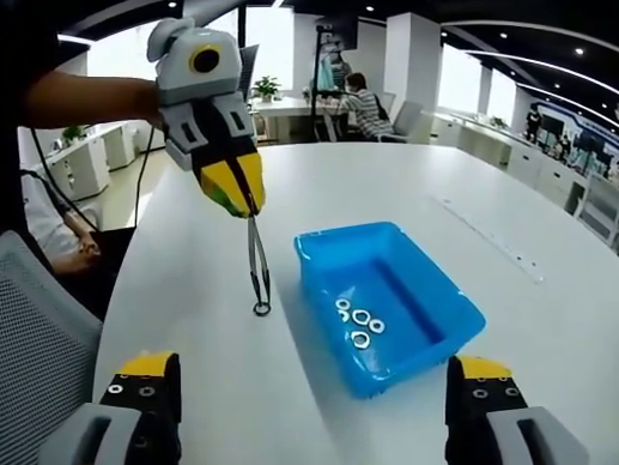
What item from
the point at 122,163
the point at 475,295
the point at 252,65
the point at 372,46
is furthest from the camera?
the point at 372,46

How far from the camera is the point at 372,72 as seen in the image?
366.6cm

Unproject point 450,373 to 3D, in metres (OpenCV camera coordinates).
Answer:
(0.064, 0.063, 0.089)

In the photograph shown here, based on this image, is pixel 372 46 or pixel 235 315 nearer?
pixel 235 315

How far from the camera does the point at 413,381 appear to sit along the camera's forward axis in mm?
174

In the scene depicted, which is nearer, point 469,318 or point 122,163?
point 469,318

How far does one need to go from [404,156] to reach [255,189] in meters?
0.707

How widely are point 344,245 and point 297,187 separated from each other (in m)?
0.251

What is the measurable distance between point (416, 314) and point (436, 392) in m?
0.087

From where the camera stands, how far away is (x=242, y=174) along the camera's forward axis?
0.185 m

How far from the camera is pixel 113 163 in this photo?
3004 millimetres

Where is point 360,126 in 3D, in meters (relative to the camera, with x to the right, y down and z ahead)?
(0.498, -1.047, 2.305)

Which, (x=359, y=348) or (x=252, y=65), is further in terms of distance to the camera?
(x=252, y=65)

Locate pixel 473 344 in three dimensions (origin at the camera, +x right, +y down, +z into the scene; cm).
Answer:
(16.6, 11.2, 19.9)

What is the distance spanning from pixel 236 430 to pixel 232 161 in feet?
0.678

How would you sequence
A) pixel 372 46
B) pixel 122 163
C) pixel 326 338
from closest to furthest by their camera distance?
pixel 326 338 → pixel 122 163 → pixel 372 46

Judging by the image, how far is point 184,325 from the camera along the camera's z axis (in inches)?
8.60

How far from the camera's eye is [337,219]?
397 millimetres

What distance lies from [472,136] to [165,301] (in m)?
3.376

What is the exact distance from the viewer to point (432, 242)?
1.154ft

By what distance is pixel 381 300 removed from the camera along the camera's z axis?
0.254m

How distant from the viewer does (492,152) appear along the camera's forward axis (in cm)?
253.7

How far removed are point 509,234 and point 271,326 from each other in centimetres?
46.2
